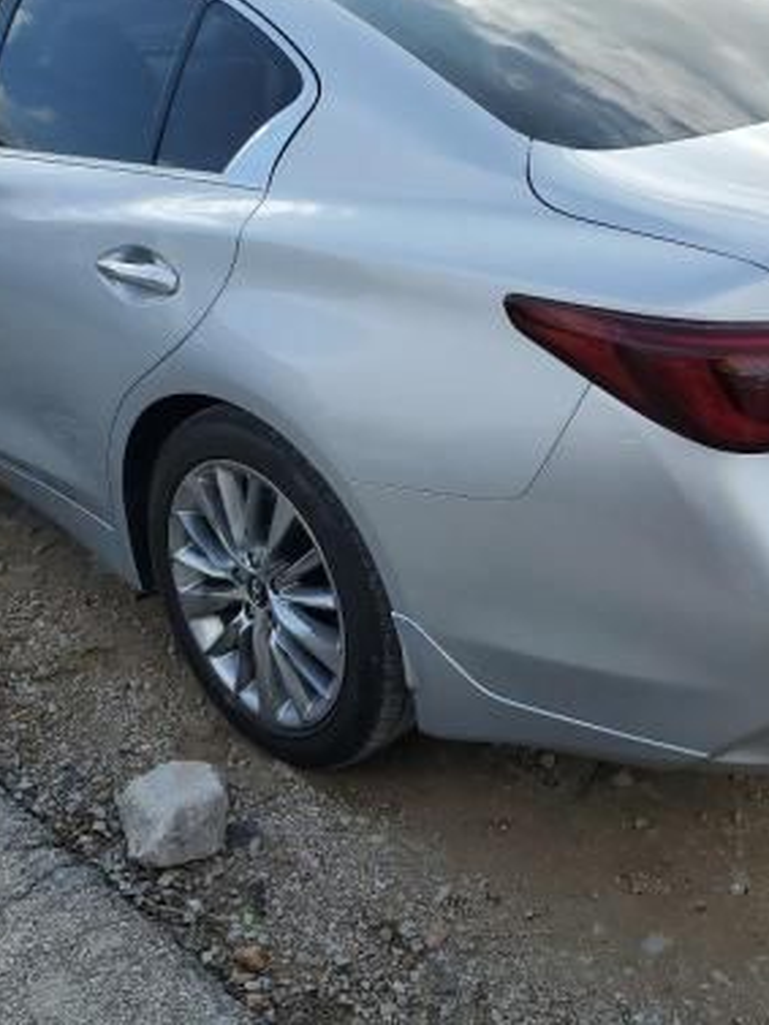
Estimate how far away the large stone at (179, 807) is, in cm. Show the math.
Edges: (116, 806), (229, 806)
Physical size: about 20.6 cm
Size in the image = 229 - 116 = 113 px
Focal length: about 1490 px
Depth = focal length * physical size / size in the image = 1490 * 20.6 / 113 = 271.6 cm
